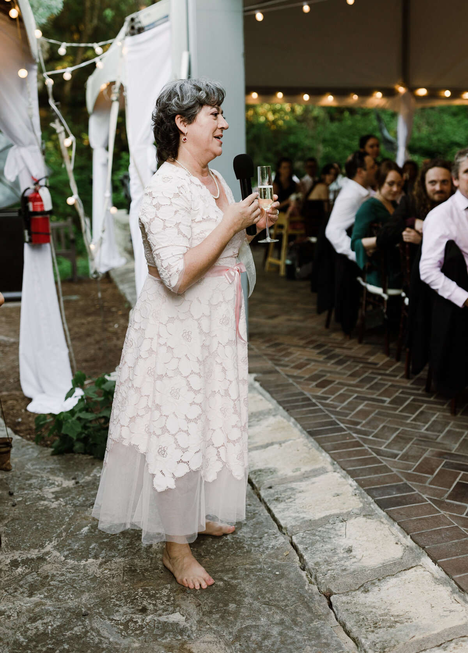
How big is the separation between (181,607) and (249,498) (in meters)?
0.83

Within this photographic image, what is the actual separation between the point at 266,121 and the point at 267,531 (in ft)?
63.0

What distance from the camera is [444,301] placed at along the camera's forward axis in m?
3.78

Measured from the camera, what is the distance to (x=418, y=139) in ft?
68.9

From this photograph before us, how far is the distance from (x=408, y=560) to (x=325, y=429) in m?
1.32

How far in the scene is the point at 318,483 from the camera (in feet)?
9.75

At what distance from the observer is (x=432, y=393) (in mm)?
4242

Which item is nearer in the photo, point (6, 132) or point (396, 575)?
point (396, 575)

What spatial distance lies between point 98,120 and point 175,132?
662cm

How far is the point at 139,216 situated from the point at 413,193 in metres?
3.02

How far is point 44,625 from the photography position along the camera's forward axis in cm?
210

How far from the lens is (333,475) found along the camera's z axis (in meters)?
3.04

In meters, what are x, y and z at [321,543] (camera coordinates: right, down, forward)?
(0.35, 0.86, 2.49)

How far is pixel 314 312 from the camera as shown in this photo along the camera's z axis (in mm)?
6820

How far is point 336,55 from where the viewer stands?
8922mm

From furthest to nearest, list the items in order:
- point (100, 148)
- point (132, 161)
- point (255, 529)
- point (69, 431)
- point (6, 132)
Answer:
point (100, 148)
point (132, 161)
point (6, 132)
point (69, 431)
point (255, 529)

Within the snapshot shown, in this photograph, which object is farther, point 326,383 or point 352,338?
point 352,338

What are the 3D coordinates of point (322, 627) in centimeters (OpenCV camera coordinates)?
(29, 99, 205)

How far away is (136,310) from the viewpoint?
231cm

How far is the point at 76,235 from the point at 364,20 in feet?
29.9

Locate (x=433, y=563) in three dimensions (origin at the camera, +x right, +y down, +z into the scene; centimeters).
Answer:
(74, 88, 231)

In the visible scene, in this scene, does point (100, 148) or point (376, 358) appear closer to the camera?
point (376, 358)

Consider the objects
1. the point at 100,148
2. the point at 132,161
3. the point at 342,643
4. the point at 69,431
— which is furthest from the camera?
the point at 100,148
